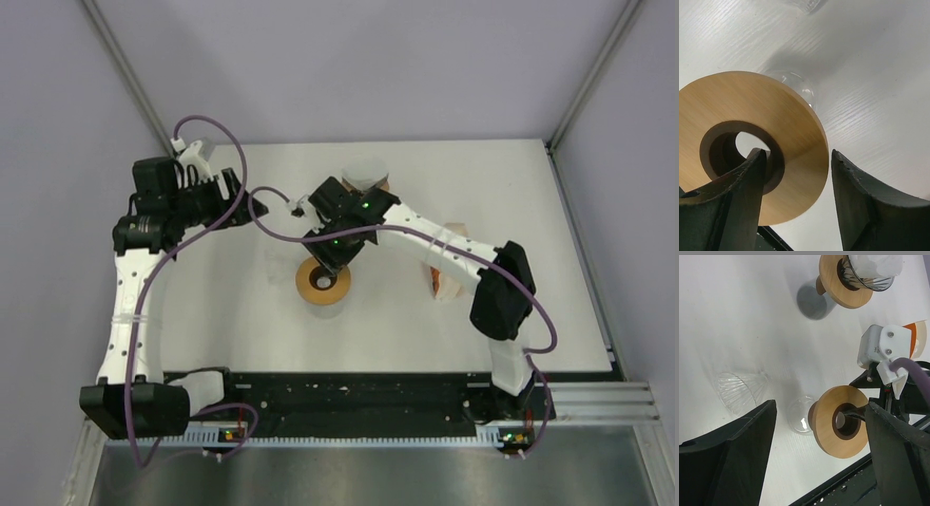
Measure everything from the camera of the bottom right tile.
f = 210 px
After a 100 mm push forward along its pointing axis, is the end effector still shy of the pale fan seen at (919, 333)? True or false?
True.

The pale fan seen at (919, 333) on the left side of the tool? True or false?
False.

